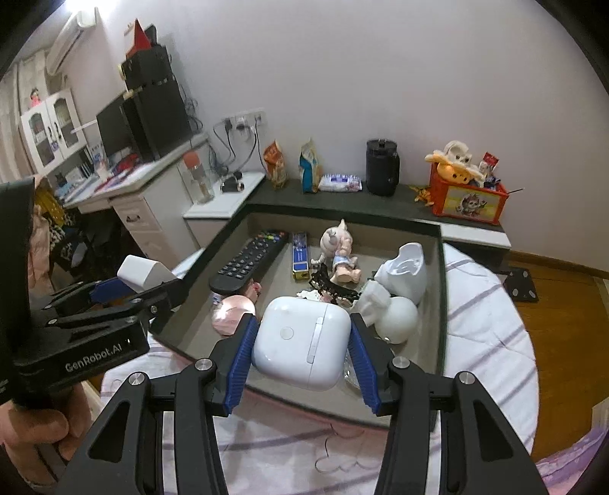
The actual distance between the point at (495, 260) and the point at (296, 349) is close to 104.8 cm.
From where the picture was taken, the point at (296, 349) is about 9.5 cm away.
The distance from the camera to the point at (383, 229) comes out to 28.8 cm.
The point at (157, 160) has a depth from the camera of 87.5 cm.
